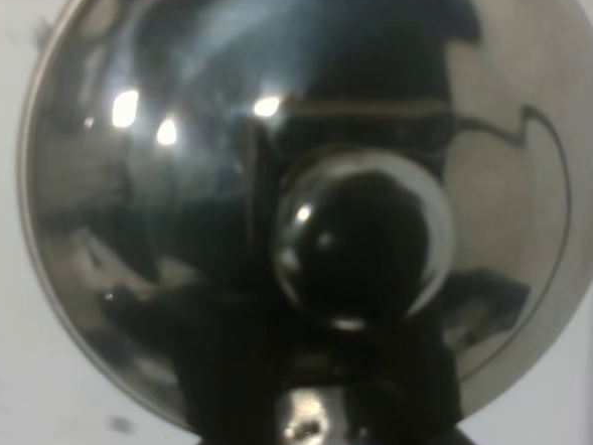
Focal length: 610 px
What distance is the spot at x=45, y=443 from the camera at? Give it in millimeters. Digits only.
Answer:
290
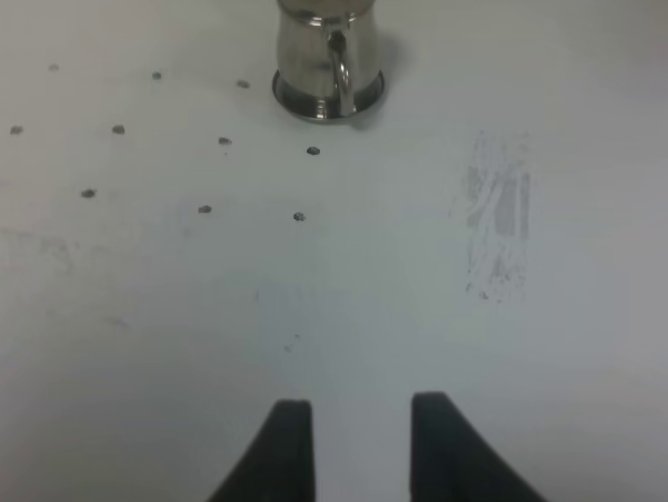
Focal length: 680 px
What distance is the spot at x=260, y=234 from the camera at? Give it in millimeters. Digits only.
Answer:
463
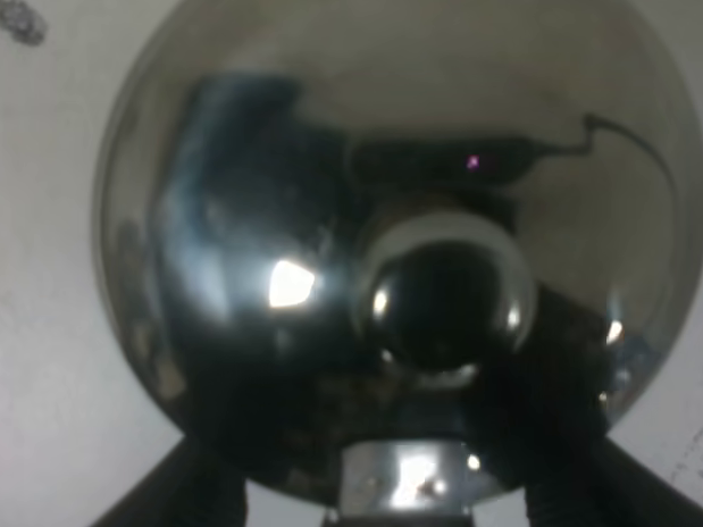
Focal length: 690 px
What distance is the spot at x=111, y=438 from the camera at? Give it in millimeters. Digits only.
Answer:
182
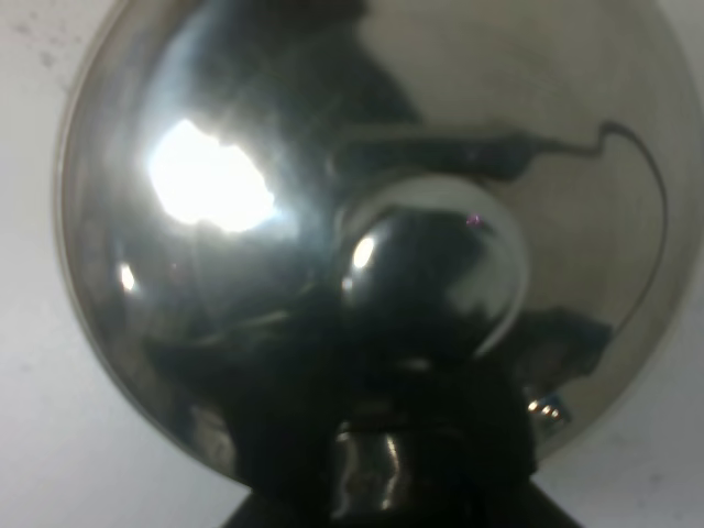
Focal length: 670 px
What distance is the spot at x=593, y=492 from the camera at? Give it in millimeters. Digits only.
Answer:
188
